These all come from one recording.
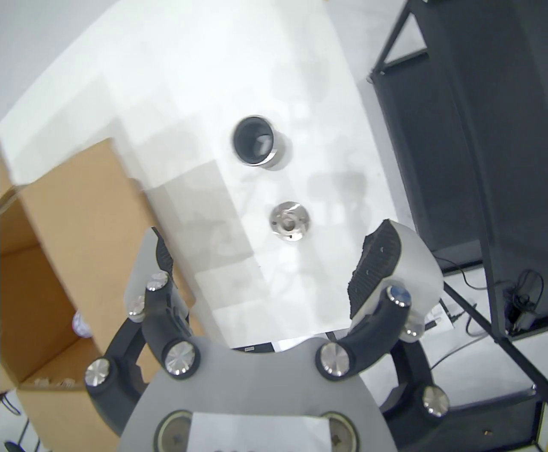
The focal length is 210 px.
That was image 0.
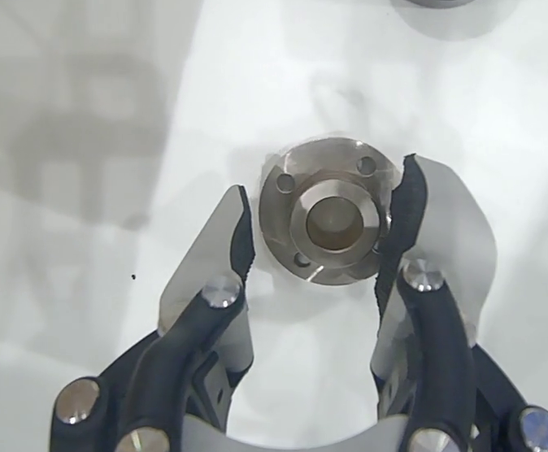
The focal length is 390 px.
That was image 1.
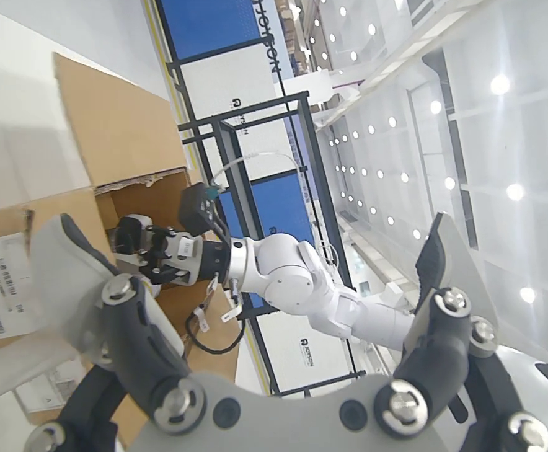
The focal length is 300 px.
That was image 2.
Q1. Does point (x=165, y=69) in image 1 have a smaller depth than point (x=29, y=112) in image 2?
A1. Yes

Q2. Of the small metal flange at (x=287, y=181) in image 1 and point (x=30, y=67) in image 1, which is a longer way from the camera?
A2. Point (x=30, y=67) in image 1

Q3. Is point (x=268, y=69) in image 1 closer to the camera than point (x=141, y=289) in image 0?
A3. No

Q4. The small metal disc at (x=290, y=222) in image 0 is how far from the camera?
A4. ~11.5 inches

